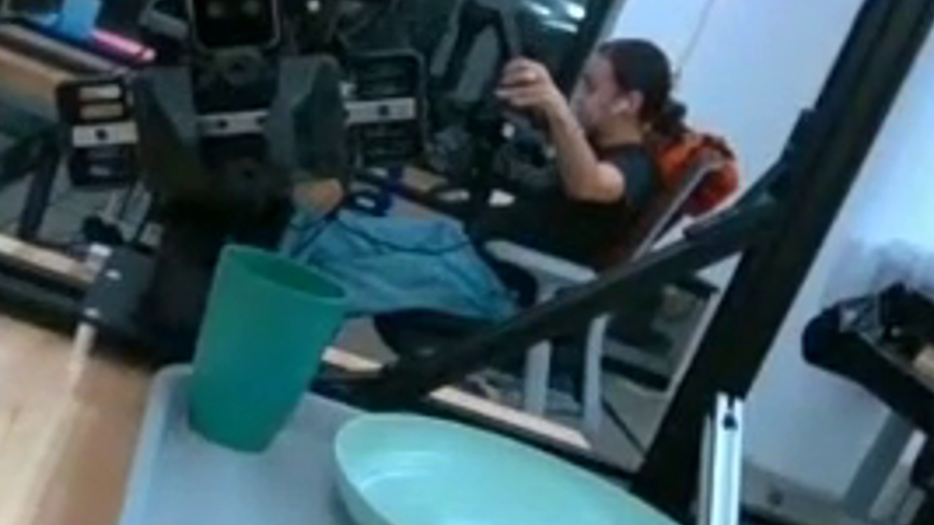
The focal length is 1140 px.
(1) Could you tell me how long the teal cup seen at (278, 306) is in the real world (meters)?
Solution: 0.116 m
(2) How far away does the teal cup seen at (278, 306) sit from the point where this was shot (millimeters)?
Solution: 618 mm
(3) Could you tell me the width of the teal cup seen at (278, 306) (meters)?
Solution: 0.069 m
